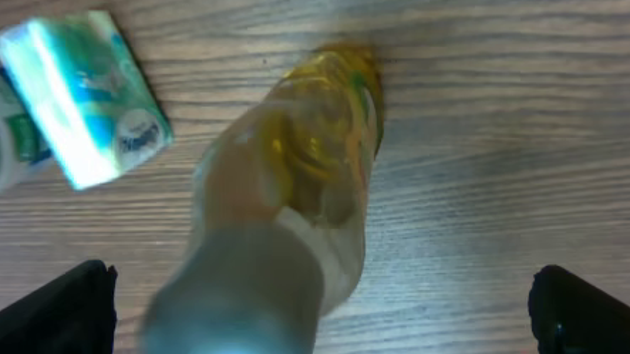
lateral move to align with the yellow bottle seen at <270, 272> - Left by 1 centimetre
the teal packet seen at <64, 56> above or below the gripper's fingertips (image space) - Above
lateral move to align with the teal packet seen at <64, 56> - Left by 11 centimetres
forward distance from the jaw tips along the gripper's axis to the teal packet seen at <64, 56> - 11 centimetres
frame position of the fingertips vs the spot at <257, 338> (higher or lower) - Higher
